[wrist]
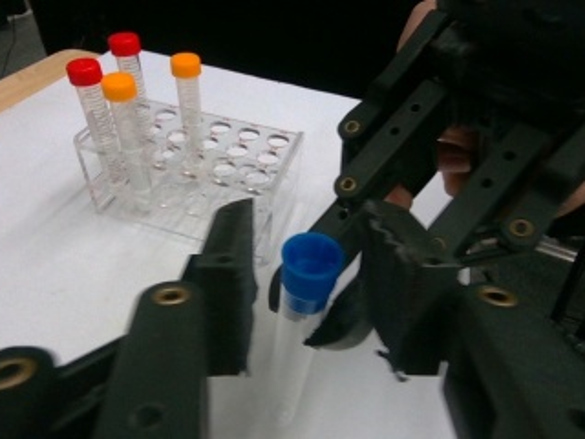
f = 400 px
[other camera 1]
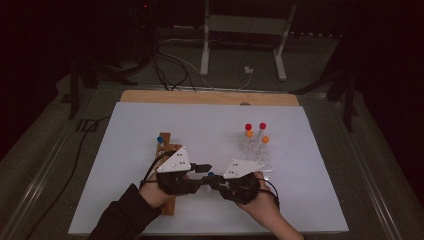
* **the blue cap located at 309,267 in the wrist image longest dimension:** 2.3 cm
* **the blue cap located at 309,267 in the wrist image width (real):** 1.5 cm
